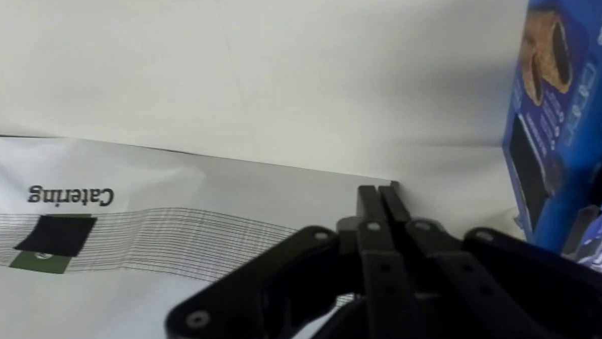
The range from the camera to point 175,91 is 40.2 centimetres.
Point 142,270 and point 509,332 differ in depth, and the closer of them is point 509,332.
Looking at point 159,86 and point 433,44, the one further back is point 159,86.
Measured in 3D, the distance from point 142,270 to point 175,91 is 18.6 centimetres.
